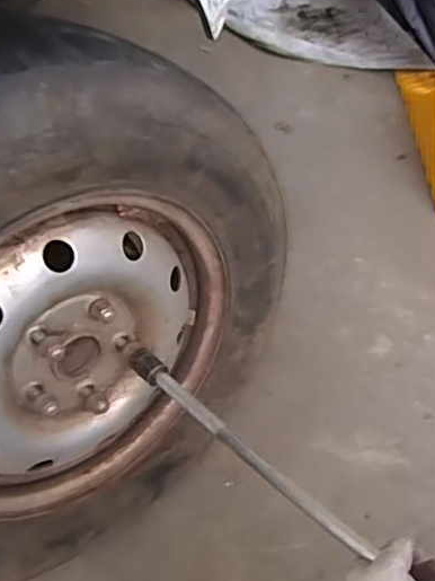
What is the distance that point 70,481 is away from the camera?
754mm

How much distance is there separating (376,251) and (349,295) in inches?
3.97

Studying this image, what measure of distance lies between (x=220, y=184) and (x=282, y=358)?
44.2 centimetres

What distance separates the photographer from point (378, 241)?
111.0cm

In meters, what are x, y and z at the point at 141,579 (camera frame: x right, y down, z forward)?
(-0.100, 0.392, 0.855)

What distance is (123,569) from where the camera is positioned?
86.6cm

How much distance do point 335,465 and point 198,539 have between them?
0.22 m

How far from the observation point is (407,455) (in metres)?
0.88

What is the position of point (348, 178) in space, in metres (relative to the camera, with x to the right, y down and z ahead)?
(0.257, -0.212, 1.218)

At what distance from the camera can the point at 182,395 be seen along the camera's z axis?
0.67 m

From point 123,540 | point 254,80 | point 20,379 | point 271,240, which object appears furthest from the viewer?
point 254,80

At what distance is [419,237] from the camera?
1.10 m

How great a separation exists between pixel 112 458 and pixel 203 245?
0.942 ft

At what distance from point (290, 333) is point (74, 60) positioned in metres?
0.63

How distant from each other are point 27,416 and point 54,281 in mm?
162

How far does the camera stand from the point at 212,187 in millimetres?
657

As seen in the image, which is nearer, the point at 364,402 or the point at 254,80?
the point at 364,402

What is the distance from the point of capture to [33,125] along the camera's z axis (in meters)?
0.50

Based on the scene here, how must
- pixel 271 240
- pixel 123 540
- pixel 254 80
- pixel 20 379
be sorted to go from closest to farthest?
1. pixel 20 379
2. pixel 271 240
3. pixel 123 540
4. pixel 254 80

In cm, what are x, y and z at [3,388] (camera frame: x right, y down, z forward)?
(-20.1, 9.6, 63.3)

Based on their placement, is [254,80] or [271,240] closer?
[271,240]

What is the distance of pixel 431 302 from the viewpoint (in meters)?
1.01

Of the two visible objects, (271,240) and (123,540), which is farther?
(123,540)
